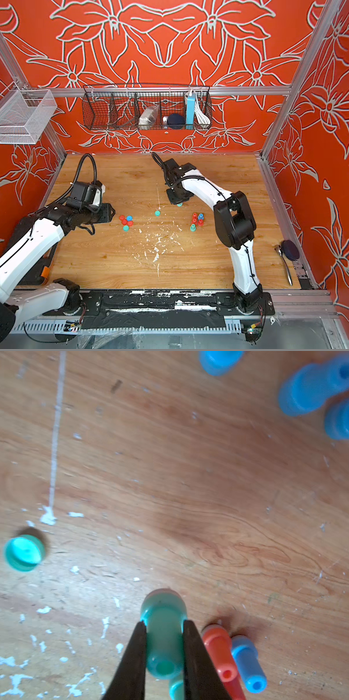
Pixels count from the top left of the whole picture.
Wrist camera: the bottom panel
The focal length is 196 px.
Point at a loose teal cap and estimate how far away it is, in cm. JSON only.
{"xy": [25, 553], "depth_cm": 14.9}
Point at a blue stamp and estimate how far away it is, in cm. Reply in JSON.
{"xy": [246, 656], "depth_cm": 16.4}
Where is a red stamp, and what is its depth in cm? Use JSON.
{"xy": [220, 648], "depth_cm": 15.8}
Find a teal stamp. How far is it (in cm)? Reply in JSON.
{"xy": [163, 608], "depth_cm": 9.6}
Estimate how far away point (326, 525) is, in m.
0.17
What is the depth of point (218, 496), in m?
0.15
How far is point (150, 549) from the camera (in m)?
0.16
